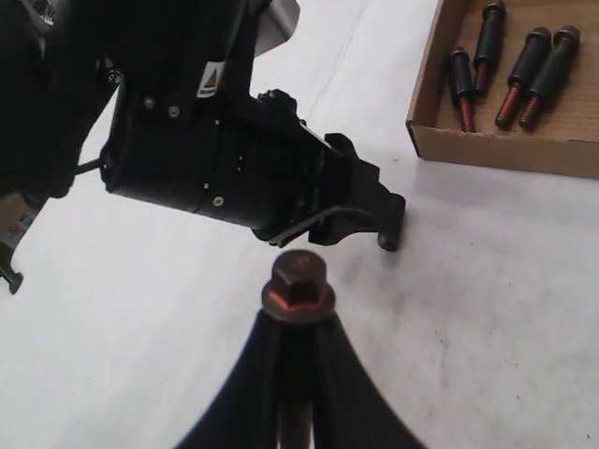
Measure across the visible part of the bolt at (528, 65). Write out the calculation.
Actual size ≈ 7.4 cm
Endpoints: (500, 127), (545, 29)
Size in pixels = √((545 - 500)² + (127 - 29)²) = 108 px
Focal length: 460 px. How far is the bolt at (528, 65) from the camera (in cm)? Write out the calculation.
Distance = focal length · actual size / size in pixels = 460 · 7.4 / 108 = 31.5 cm
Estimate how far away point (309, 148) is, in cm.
23.8
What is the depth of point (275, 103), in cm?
23.4
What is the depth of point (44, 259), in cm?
51.2
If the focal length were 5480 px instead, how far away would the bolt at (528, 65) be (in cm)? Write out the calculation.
Distance = focal length · actual size / size in pixels = 5480 · 7.4 / 108 = 375.5 cm
